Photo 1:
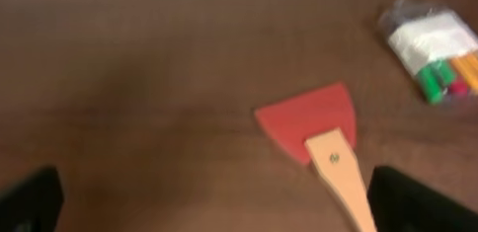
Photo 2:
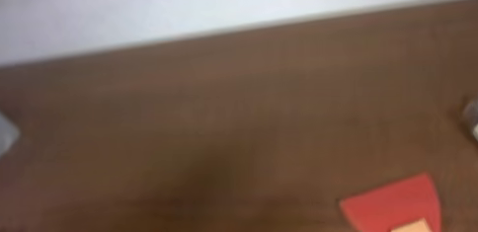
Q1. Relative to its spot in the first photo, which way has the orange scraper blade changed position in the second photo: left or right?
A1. right

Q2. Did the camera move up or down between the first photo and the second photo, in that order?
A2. up

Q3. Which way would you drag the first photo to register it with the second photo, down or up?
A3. down

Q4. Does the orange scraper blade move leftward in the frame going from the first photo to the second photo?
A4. no

